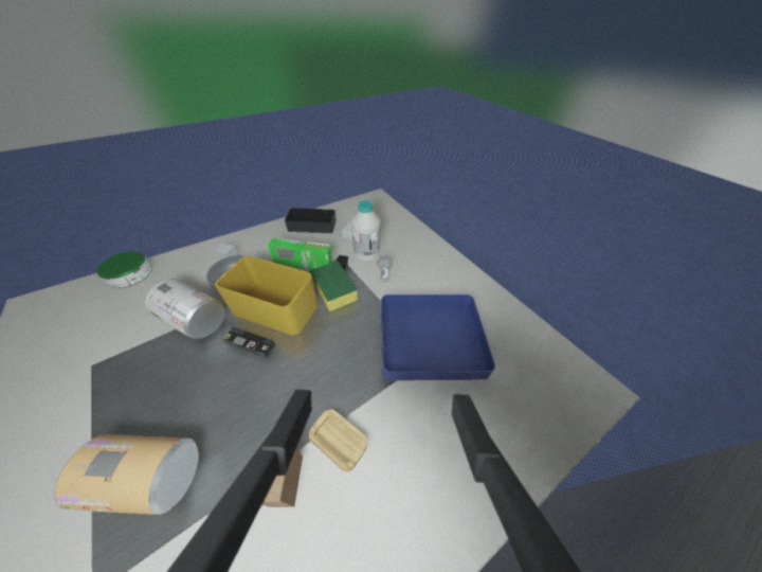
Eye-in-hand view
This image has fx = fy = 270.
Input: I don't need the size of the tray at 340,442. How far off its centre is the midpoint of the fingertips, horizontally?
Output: 7 cm
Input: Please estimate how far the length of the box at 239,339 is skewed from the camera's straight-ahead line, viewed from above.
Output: 72°
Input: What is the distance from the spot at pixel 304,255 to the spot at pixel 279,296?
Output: 10 cm
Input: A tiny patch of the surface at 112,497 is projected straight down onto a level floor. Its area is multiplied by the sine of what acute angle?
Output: 45°
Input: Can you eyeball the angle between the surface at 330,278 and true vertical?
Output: 90°
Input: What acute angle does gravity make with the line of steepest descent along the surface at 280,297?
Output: 89°
